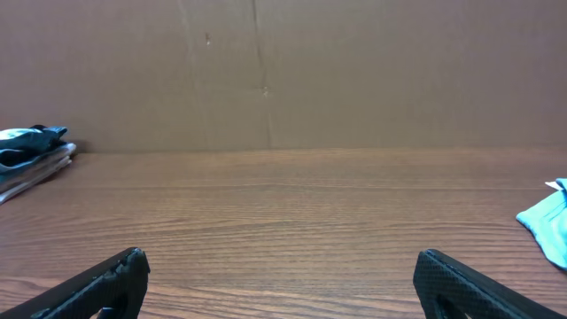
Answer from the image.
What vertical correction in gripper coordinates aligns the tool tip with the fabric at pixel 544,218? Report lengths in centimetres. Go 15.0 cm down.
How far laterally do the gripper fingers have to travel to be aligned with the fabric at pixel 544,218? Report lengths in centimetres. That's 33.6 cm to the right.
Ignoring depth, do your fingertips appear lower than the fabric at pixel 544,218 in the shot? Yes.
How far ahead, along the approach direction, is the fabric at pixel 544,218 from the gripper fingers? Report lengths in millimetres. 230 mm or so.
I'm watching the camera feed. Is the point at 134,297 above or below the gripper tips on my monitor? In the picture, the point at 134,297 is below the gripper tips.
